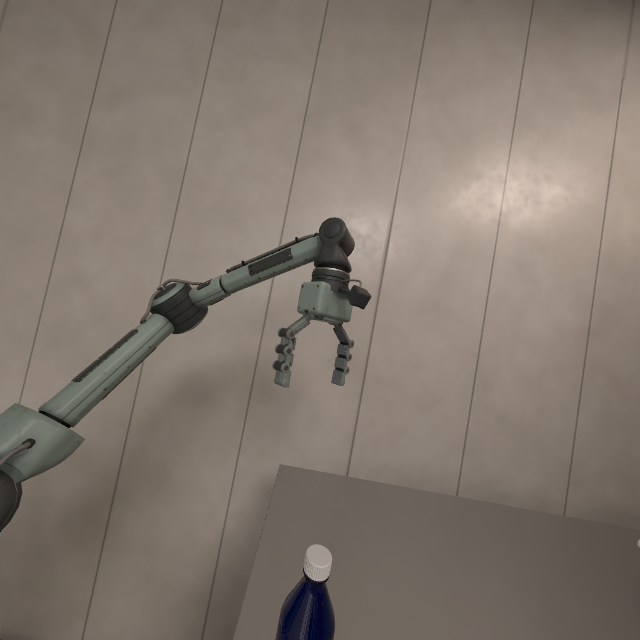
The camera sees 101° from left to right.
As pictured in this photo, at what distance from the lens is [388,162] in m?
1.047

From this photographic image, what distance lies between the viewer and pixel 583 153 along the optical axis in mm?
1063

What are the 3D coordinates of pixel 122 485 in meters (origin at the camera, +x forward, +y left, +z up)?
(0.970, 0.733, -0.615)

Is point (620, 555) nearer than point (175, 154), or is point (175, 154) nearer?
point (620, 555)

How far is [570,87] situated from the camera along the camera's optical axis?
3.528 ft

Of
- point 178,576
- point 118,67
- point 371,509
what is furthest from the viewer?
point 118,67

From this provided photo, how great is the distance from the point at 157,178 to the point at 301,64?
0.742m

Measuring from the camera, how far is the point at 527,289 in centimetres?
103.2

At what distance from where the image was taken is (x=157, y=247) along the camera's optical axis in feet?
3.328

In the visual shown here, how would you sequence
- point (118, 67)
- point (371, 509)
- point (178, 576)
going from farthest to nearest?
1. point (118, 67)
2. point (178, 576)
3. point (371, 509)

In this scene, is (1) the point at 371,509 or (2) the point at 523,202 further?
(2) the point at 523,202

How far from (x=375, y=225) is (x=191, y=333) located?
0.830 meters

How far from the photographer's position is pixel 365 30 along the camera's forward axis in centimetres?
107.2

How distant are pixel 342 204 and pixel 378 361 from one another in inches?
24.94

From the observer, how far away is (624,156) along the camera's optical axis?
41.94 inches

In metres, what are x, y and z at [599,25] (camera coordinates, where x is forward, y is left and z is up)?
(1.091, -1.167, 1.230)

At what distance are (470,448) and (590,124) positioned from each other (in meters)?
1.399

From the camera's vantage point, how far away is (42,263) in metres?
1.004

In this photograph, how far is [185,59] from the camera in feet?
3.453

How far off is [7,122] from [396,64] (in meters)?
1.565

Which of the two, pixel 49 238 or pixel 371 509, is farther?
pixel 49 238

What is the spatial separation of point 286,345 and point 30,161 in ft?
4.675

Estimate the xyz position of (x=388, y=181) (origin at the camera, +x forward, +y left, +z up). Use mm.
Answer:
(1043, -274, 553)
